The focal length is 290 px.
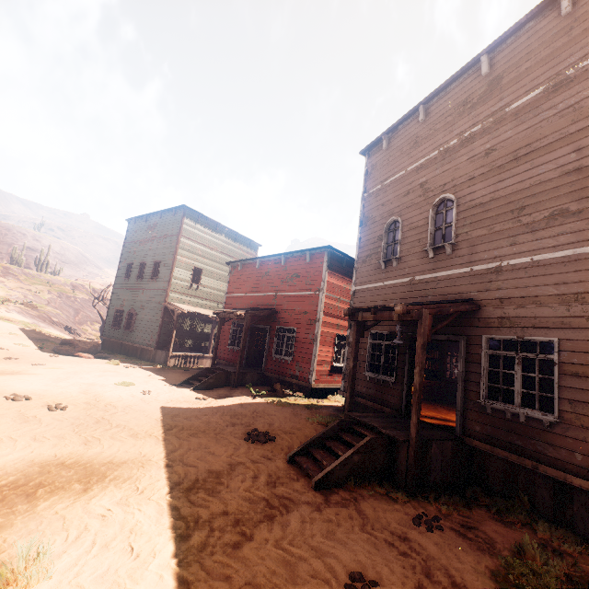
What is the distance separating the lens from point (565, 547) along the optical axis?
453 centimetres

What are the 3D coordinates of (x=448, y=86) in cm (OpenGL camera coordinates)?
(483, 654, -923)

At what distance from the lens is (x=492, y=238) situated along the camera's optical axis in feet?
23.3

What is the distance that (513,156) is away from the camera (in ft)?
23.1

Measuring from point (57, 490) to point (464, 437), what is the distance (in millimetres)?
7757

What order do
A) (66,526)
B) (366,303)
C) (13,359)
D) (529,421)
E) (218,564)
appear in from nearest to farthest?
(218,564), (66,526), (529,421), (366,303), (13,359)

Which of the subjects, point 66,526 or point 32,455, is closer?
point 66,526

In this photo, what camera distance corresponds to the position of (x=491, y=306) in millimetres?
6820

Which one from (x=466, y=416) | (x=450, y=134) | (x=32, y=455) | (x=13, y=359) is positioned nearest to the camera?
(x=32, y=455)

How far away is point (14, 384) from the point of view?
9.63 m

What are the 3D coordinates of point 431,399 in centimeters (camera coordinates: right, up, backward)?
(577, -445, -1243)

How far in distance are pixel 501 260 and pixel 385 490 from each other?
5.60 metres

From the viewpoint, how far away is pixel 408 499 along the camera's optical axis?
554cm

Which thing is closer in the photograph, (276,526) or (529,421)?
(276,526)

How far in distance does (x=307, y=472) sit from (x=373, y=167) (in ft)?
36.8

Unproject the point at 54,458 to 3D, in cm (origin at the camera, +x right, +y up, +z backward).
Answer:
(-432, -296, -530)

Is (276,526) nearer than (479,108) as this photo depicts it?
Yes

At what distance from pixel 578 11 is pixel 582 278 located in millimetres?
5937

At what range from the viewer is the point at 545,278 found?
597 centimetres

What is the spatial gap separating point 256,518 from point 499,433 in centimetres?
521

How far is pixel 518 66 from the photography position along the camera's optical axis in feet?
24.1

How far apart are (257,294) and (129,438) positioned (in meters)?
10.6

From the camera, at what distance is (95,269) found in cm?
7162
